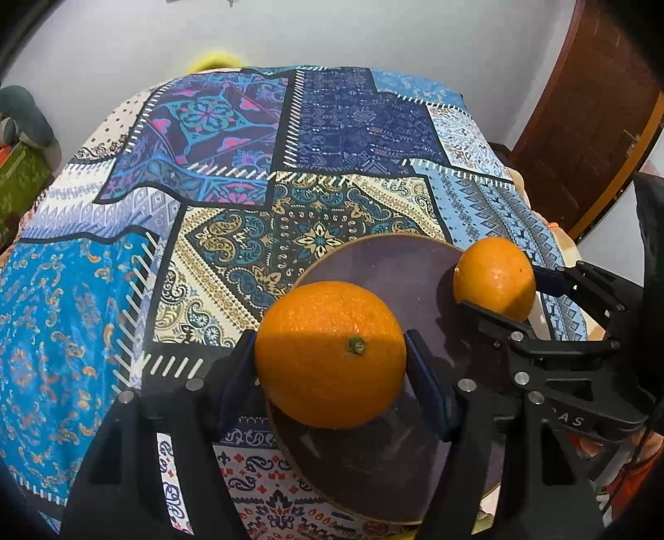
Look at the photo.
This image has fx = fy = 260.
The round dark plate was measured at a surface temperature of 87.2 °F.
What's the length of the vector from the dark plate at (365, 266) to the patchwork bedspread at (257, 233) in inches?

3.5

Distance from camera: which is greater, point (327, 466) or the patchwork bedspread at (257, 233)?

patchwork bedspread at (257, 233)

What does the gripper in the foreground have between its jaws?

An orange

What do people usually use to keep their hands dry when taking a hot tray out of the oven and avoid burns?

Oven mitts

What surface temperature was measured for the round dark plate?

The plate's surface temperature was measured at 87.2 °F.

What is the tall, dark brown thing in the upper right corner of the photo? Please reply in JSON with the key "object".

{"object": "wooden door"}

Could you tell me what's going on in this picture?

A black robotic or hand-held gripper has its jaws around an item of fruit above a round plate on a patchwork-patterned cloth, with a second gripper close by and a wooden door in the background.

Now determine: the dark plate at (365, 266) or point (232, 393), which is farther from the camera?

dark plate at (365, 266)

